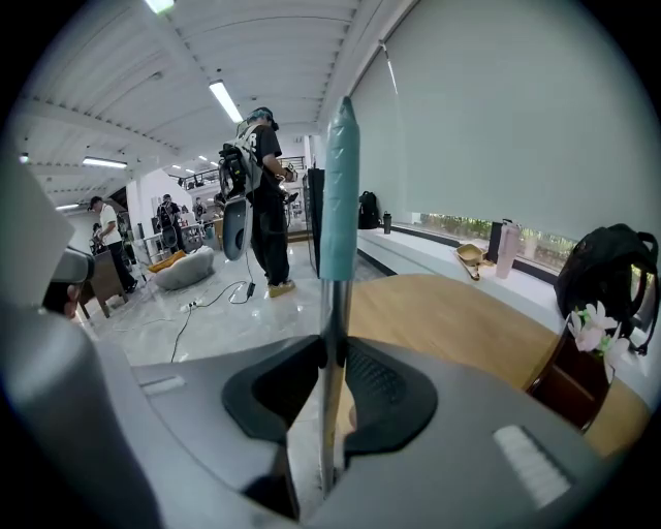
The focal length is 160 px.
Is the surface at <264, 255> in excess of 0.8 meters from the lens? (Y/N) Y
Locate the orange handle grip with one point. I can't answer that: there isn't an orange handle grip in the photo.
The surface at <252, 278> and the teal grip near <339, 195>: distance in meters? Answer in a sentence. Measured in 3D, the distance from the surface at <252, 278> to the teal grip near <339, 195> is 1.897 meters.
